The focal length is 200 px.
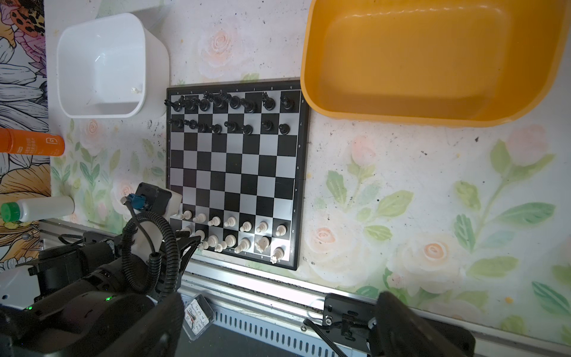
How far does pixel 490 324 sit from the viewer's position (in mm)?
267

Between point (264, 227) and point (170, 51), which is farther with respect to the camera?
point (170, 51)

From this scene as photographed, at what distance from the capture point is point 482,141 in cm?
25.7

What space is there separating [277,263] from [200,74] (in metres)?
0.35

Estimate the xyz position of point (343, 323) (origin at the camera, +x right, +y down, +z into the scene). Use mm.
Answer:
(100, 198, 315)

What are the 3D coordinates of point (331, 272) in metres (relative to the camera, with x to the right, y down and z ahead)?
(0.084, 0.128, 0.328)

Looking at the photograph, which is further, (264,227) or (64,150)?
(64,150)

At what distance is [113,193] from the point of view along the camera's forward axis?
0.48 meters

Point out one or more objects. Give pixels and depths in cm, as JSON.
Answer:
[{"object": "board", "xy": [235, 172], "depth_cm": 35.2}]

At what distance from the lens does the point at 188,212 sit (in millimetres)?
386

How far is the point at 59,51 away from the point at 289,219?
1.845ft

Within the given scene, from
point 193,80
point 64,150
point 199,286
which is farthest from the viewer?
point 64,150

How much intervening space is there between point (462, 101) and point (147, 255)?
0.44m

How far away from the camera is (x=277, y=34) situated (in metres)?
0.33

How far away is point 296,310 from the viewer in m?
0.35

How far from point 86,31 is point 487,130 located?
691 millimetres

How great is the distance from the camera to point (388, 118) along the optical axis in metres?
0.23

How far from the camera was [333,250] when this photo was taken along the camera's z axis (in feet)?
1.06
